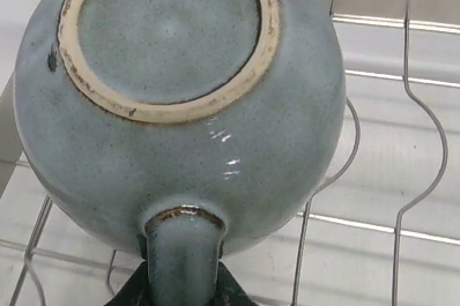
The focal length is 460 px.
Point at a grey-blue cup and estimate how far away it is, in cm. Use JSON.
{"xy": [179, 82], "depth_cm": 10.7}
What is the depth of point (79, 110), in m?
0.11
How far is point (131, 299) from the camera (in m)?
0.11
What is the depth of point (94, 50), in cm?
10.9
